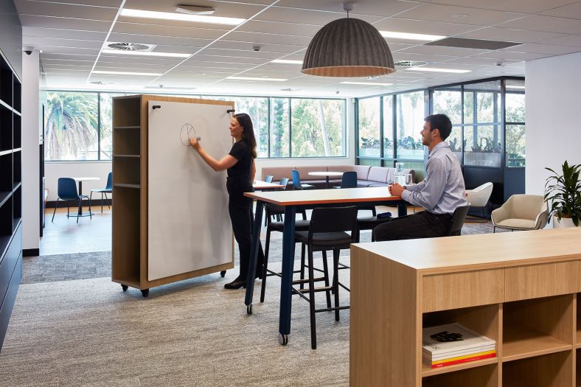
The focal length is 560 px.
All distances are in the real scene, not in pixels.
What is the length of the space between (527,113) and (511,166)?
194 cm

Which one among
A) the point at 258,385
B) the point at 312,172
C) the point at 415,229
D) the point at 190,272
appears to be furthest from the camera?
the point at 312,172

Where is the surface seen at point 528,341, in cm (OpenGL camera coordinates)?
(109, -68, -254)

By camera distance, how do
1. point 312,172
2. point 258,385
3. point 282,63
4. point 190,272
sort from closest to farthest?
point 258,385
point 190,272
point 282,63
point 312,172

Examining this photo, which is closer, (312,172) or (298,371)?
(298,371)

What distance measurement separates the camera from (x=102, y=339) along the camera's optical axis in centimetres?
408

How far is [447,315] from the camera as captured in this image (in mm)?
2645

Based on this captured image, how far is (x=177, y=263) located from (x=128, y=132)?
4.46ft

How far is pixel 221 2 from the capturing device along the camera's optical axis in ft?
17.4

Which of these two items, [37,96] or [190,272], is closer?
[190,272]

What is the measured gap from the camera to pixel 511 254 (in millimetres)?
2459

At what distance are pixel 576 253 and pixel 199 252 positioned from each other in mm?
3752

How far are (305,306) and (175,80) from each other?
7.83 m

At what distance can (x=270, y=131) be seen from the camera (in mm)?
15141

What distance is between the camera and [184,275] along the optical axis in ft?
17.8

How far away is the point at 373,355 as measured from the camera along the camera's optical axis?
2.48 m

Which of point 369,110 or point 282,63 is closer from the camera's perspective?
point 282,63

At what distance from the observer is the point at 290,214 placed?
4.05m

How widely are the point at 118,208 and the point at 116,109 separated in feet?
3.12

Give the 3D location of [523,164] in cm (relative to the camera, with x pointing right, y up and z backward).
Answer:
(449, 55, -1071)

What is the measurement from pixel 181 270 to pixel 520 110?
8.05m

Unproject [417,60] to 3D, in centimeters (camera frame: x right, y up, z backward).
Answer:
(200, 209, -877)

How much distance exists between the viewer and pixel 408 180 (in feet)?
20.1
